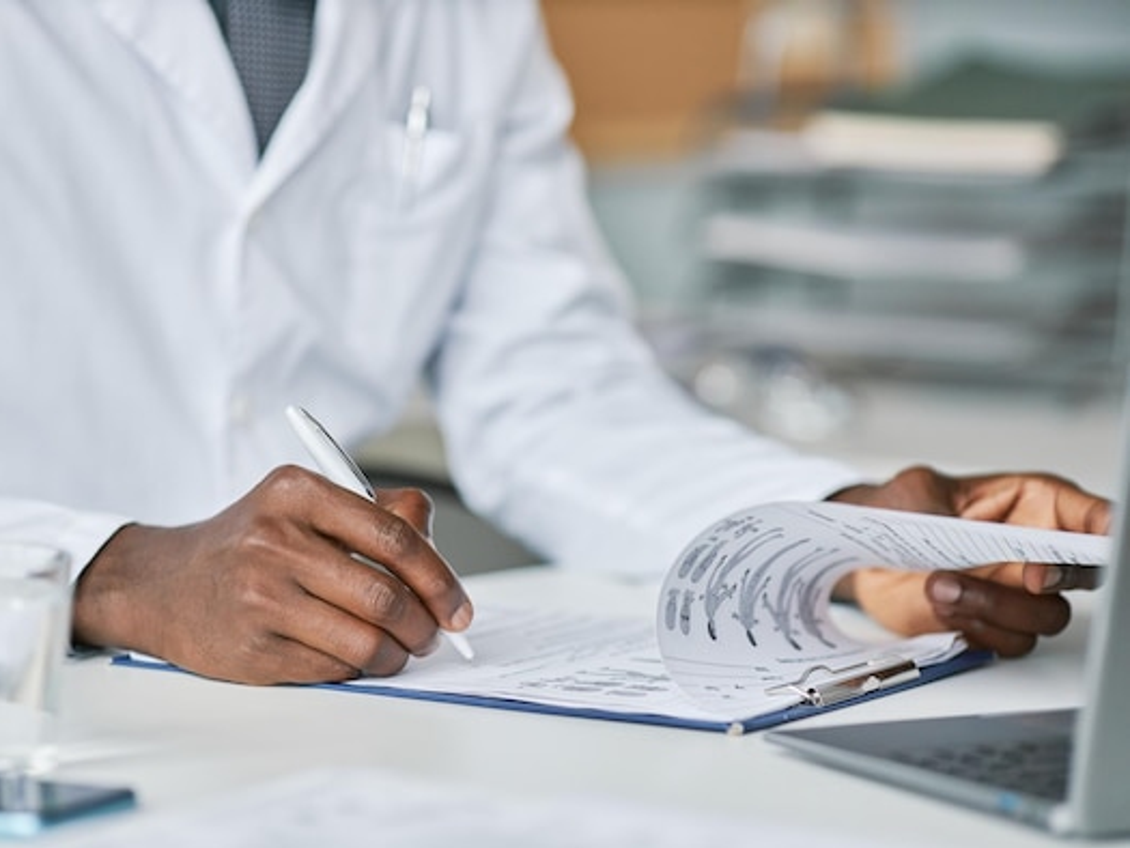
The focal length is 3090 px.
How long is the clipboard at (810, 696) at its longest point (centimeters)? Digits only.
34
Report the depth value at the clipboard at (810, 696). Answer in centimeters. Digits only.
119
